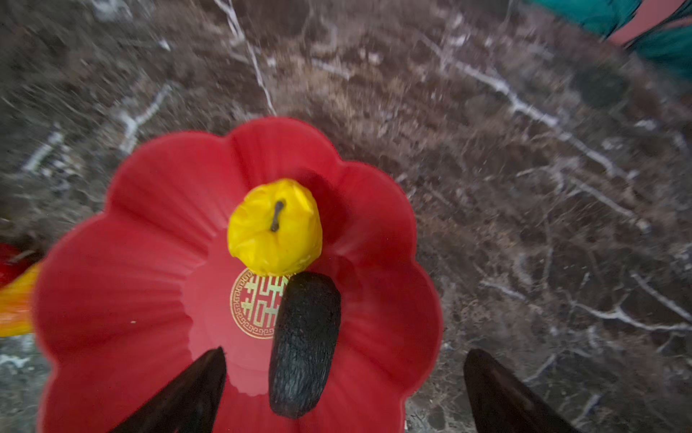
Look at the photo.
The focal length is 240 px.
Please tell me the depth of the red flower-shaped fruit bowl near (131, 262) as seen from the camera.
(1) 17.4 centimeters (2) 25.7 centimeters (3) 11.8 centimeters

(1) 17.4 centimeters

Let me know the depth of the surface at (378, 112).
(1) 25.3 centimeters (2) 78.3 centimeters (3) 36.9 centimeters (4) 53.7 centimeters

(1) 25.3 centimeters

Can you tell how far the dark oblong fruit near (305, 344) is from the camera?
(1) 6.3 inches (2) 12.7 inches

(1) 6.3 inches

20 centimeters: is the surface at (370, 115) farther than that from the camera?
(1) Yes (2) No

(1) Yes

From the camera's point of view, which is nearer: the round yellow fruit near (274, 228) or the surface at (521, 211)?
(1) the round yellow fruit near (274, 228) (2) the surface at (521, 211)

(1) the round yellow fruit near (274, 228)

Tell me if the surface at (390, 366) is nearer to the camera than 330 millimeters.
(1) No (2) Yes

(2) Yes

